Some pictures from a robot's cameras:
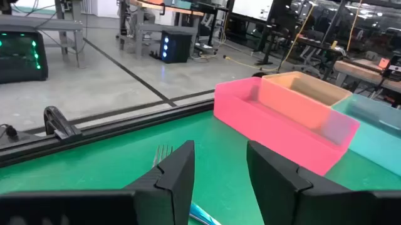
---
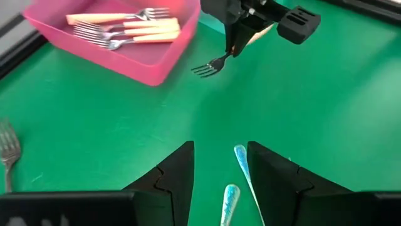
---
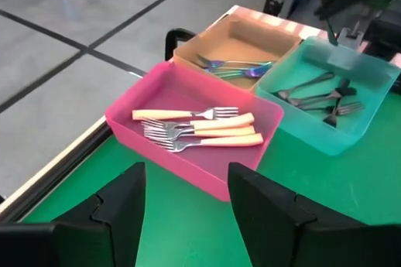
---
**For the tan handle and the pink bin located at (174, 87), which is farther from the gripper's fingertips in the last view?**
The pink bin

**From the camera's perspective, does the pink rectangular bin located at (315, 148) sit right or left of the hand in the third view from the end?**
Right

